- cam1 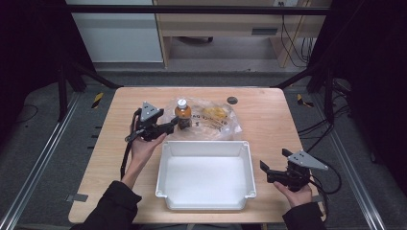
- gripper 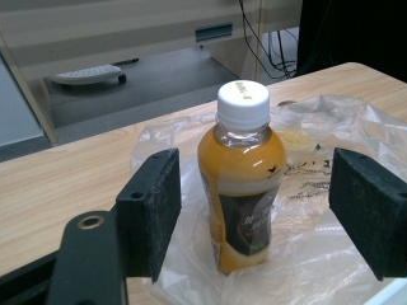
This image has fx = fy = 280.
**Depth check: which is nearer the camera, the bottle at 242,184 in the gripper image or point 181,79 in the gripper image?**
The bottle at 242,184 in the gripper image

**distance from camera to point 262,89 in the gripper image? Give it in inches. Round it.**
About 6 inches

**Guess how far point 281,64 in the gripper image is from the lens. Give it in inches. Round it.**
About 70 inches

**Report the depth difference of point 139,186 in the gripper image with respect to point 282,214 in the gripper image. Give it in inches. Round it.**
About -8 inches

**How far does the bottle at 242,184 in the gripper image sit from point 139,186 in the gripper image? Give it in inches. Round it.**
About 4 inches

